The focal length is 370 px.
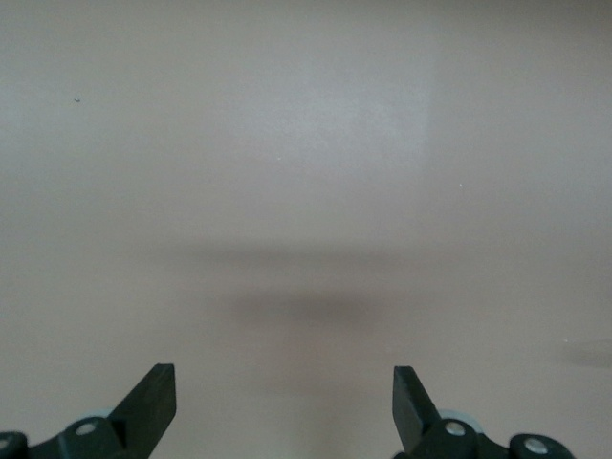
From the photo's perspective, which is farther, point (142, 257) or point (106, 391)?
point (106, 391)

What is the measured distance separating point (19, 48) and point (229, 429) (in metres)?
0.68

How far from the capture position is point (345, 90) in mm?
537

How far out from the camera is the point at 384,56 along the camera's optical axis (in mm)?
528

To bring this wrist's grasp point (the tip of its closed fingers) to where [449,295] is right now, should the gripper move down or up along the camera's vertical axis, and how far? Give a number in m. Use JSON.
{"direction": "down", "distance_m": 0.036}

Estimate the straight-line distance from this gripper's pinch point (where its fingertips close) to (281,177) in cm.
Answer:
42.2

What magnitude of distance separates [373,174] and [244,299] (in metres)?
0.28

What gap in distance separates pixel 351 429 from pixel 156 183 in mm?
512

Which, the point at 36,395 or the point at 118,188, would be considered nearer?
the point at 118,188

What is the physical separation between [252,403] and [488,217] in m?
0.48

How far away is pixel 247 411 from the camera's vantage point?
0.62 meters

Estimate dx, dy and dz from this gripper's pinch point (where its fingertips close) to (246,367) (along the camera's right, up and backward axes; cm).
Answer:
(-9.3, -15.8, -44.4)

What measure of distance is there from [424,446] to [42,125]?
666mm

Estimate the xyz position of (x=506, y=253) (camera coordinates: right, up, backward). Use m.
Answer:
(0.305, -0.031, -0.569)

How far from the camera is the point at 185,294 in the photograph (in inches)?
23.29

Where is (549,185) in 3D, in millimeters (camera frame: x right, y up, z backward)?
(360, 73, -551)

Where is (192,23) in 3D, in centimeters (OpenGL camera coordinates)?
(-16.7, 30.2, -52.7)

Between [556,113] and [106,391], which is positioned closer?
[556,113]

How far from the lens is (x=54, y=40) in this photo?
1.757 feet

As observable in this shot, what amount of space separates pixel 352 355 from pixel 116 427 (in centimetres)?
52.3

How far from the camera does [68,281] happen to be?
59.3 cm

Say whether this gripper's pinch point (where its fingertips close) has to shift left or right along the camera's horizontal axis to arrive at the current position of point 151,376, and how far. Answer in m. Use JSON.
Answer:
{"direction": "left", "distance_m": 0.050}

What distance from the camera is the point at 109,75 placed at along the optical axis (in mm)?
542

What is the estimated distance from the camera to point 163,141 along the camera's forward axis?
0.56 meters

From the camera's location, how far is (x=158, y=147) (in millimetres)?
557
